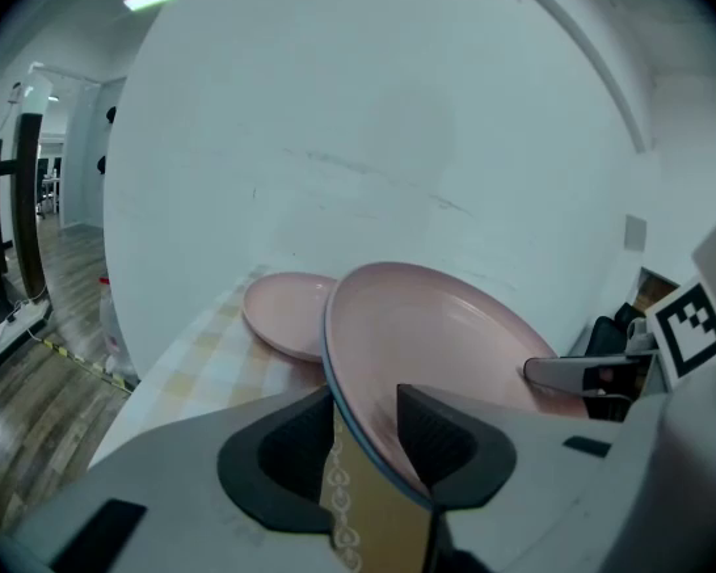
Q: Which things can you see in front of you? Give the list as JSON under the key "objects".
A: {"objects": ["plates", "gripper fingers", "checked tablecloth", "white wall", "wooden floor", "black-and-white marker"]}
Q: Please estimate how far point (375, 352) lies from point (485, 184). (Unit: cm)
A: 56 cm
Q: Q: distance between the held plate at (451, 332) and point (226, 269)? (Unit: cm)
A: 52 cm
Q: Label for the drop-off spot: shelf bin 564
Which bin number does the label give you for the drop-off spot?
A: The label gives bin number 564.
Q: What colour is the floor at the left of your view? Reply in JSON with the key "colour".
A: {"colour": "brown"}
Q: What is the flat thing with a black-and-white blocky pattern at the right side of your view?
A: It is a square fiducial marker, printed in black and white.
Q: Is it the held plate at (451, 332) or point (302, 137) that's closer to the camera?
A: the held plate at (451, 332)
